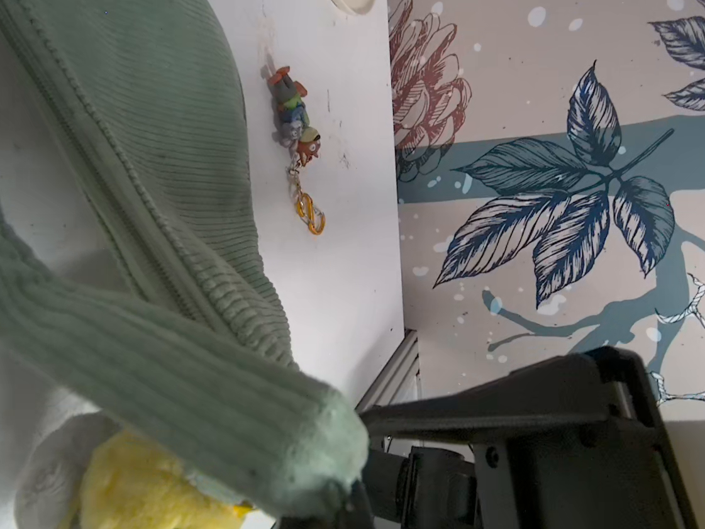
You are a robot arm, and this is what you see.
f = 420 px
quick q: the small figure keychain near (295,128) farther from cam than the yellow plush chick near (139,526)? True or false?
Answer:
True.
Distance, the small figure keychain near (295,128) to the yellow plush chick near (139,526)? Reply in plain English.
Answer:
Around 0.298 meters.
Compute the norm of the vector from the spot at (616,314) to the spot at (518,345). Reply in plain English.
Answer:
About 0.146 meters.
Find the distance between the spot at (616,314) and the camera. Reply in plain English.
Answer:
Somewhere near 0.656 meters.
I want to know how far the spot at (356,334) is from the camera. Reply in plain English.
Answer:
Roughly 0.531 meters.
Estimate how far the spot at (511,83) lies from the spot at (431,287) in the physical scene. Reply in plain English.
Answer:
It comes to 0.329 meters.
